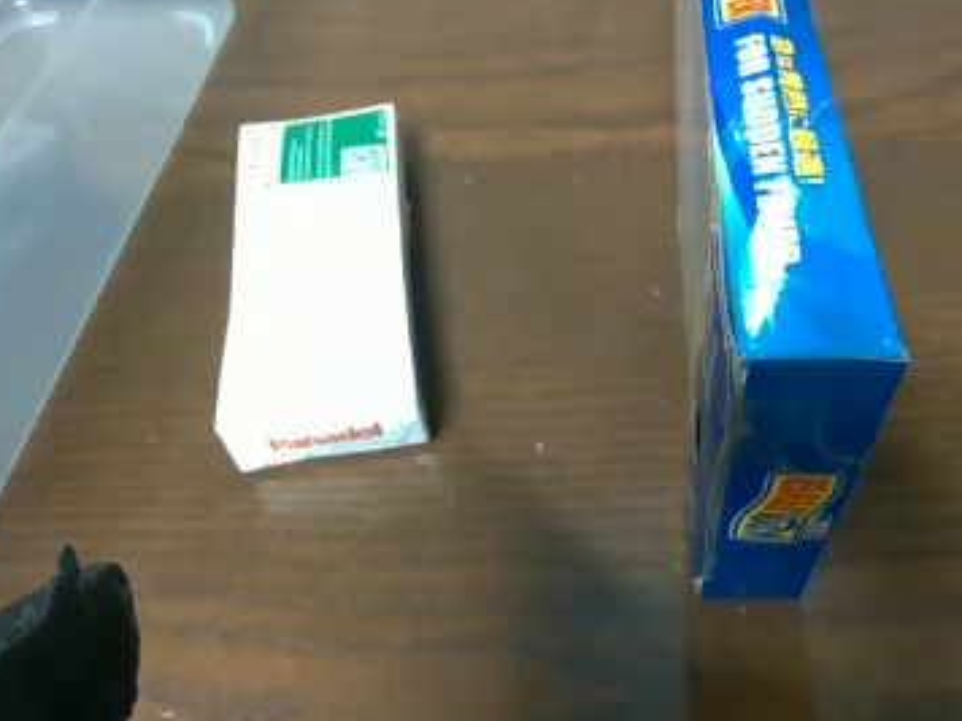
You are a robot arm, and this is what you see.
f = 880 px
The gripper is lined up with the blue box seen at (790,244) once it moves 1.4 inches right and 0.9 inches up.
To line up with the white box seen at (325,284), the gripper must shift left.
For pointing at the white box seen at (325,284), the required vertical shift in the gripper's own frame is down.
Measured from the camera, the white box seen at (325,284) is 9.6 inches away.
